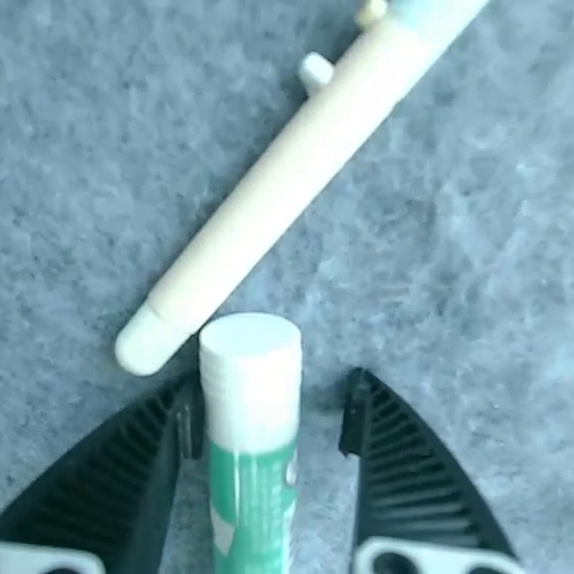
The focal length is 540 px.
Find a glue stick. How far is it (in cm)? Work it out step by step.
Position in the image: (250, 352)
Edges: (209, 443), (295, 443)
Apparent span = 295 − 209 = 86 px
True span ≈ 1.7 cm
Distance = focal length × true span ÷ apparent span = 540 × 1.7 ÷ 86 = 10.7 cm
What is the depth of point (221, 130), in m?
0.100
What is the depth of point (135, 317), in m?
0.107
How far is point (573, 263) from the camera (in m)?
0.108
